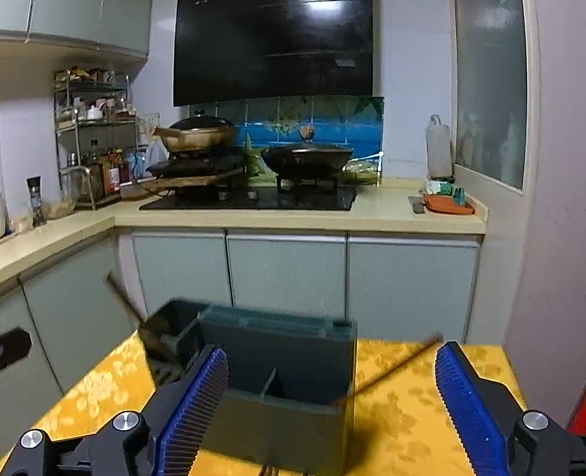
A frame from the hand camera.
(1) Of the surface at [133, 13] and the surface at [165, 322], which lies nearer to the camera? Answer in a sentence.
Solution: When the surface at [133, 13] and the surface at [165, 322] are compared by distance to the camera, the closer is the surface at [165, 322].
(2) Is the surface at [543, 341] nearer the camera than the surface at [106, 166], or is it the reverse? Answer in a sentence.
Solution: Looking at the surface at [543, 341] and the surface at [106, 166], the camera sits closer to the surface at [543, 341].
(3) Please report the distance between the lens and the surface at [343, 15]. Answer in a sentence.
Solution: The estimated depth of the surface at [343, 15] from the camera is 119.4 cm.
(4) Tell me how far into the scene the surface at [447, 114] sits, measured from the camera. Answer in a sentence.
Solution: The range from the camera to the surface at [447, 114] is 133.6 cm.
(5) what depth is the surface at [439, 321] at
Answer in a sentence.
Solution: The depth of the surface at [439, 321] is 100.9 cm.
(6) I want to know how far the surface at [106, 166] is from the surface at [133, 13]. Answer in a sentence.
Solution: The direct distance between the surface at [106, 166] and the surface at [133, 13] works out to 75.3 cm.
